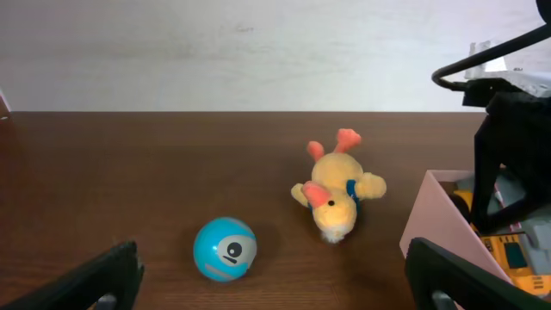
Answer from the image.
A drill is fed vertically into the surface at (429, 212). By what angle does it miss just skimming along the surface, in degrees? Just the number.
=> 1
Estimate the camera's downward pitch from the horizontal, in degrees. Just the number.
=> 32
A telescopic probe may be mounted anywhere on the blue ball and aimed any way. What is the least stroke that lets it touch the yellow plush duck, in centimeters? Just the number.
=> 7.4
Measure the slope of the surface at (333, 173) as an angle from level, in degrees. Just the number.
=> 26
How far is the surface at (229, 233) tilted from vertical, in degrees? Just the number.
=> 76
